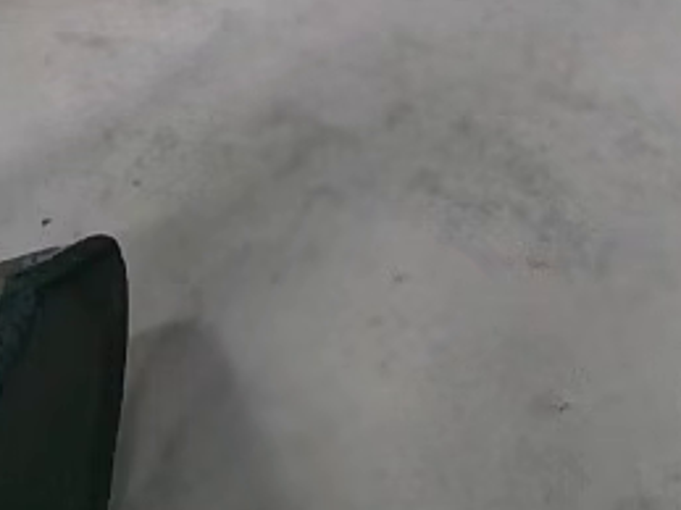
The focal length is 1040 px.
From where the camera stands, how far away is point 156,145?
12.4 cm

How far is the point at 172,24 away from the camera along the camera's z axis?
13.9 centimetres

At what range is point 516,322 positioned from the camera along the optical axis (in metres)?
0.105

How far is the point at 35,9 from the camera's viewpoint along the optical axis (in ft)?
0.471

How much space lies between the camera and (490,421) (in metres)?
0.100

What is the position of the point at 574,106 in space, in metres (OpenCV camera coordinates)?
(0.028, -0.018, 0.122)

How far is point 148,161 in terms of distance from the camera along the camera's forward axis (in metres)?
0.123

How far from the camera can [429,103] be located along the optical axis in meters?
0.125

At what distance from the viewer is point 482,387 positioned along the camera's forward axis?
0.103 m

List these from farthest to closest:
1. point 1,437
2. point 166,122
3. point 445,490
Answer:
point 166,122 → point 445,490 → point 1,437

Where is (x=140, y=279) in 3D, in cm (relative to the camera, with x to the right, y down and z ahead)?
(-2.2, 0.3, 11.5)

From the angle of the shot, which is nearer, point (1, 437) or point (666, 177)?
point (1, 437)

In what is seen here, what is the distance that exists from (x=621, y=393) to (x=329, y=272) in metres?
0.033

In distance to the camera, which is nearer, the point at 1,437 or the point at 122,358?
the point at 1,437

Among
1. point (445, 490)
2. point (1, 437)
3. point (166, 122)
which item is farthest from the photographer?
point (166, 122)

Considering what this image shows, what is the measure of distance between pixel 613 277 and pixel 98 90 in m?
0.068

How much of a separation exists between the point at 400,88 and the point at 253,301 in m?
0.035

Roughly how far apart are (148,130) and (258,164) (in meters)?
0.016

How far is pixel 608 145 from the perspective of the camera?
11.8 cm

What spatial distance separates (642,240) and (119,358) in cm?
5.5

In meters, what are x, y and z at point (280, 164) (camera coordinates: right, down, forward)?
(-0.007, -0.011, 0.121)

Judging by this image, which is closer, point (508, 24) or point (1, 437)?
point (1, 437)

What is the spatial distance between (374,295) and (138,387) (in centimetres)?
2.6
